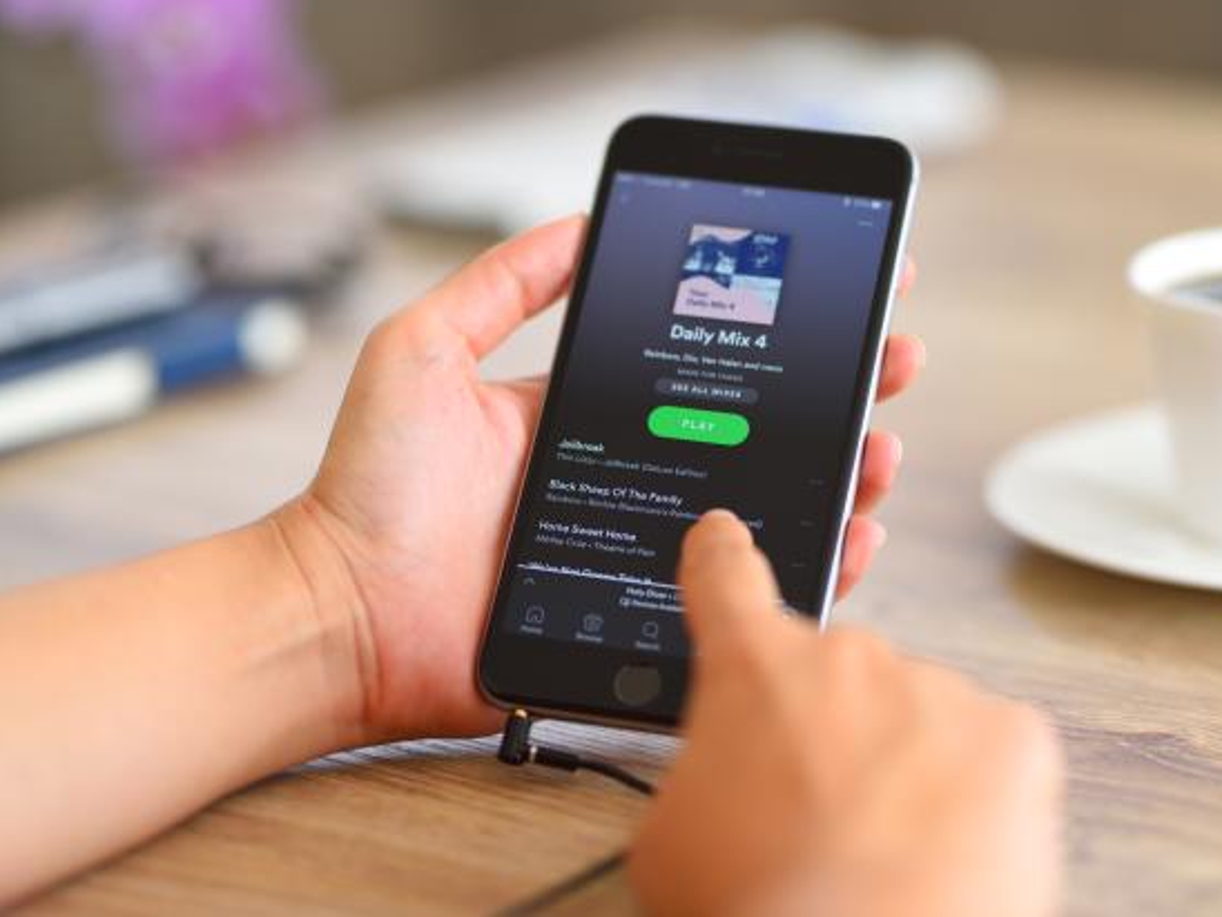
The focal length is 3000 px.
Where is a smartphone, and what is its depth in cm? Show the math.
Pixel: (696, 402)
Opposite edges: (558, 715), (812, 134)
Apparent span = sqrt((812 - 558)^2 + (715 - 134)^2) = 634 px
Physical span: about 13.7 cm
Depth = focal length * physical span / apparent span = 3000 * 13.7 / 634 = 64.8 cm
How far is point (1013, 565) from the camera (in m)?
0.724
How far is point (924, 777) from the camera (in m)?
0.524
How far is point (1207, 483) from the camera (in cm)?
69.7
